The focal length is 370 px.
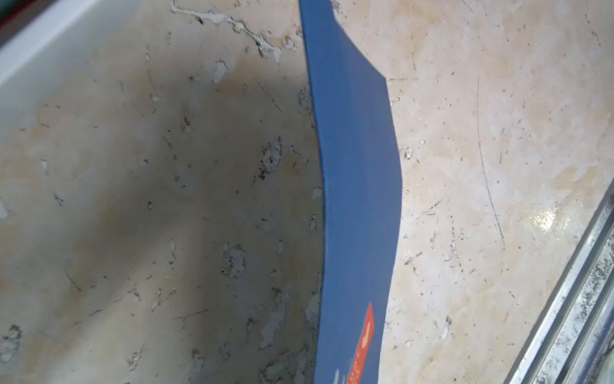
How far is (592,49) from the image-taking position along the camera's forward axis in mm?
285

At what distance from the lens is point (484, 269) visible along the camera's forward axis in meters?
0.244

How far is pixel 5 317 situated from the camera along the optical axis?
6.16 inches

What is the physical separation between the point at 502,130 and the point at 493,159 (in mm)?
21

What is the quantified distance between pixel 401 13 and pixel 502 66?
8.3 centimetres

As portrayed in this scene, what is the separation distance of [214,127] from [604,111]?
0.302 m

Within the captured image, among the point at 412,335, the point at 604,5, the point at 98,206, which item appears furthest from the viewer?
the point at 604,5

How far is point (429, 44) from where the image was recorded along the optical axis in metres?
0.233

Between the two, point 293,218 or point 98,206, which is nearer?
point 98,206

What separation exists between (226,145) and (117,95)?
0.052 m

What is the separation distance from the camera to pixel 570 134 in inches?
10.82

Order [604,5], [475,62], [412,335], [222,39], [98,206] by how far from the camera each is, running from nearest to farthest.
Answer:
[98,206] < [222,39] < [412,335] < [475,62] < [604,5]

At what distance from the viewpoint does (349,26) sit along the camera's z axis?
0.707 ft

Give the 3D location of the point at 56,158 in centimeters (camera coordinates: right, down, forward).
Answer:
(-10.9, -1.3, 16.5)

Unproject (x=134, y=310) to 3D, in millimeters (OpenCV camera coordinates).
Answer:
(-81, 52, 172)

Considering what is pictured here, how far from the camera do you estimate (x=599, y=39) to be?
28.9 centimetres

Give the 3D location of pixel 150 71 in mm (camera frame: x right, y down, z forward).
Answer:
(-73, -52, 179)

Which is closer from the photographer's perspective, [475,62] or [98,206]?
[98,206]

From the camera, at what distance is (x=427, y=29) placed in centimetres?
23.4

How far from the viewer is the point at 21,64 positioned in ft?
0.343

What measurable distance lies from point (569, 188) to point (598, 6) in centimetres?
13.7

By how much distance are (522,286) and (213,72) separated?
9.54 inches

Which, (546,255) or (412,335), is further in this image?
(546,255)
